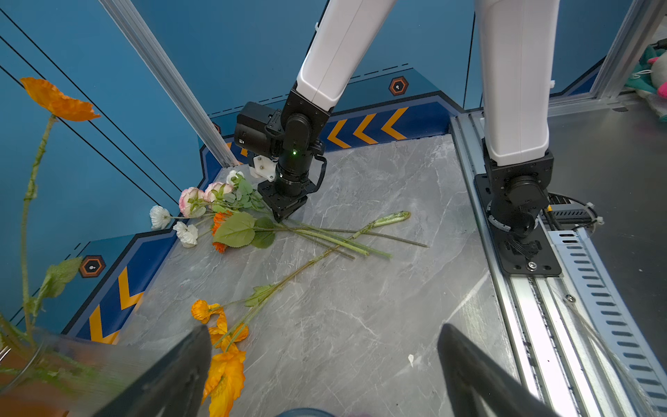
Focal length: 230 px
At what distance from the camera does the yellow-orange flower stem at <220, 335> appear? About 15.9 inches.
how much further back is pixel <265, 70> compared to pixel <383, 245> About 6.9 inches.
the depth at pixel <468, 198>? About 17.8 inches.
